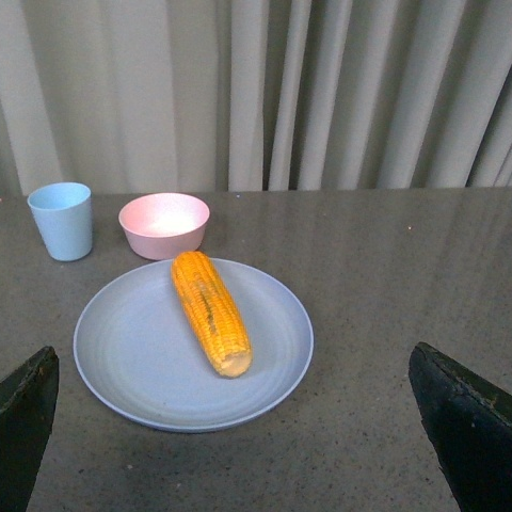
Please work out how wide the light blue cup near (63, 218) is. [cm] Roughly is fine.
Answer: 6 cm
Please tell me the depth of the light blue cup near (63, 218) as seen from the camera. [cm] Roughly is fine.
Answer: 50 cm
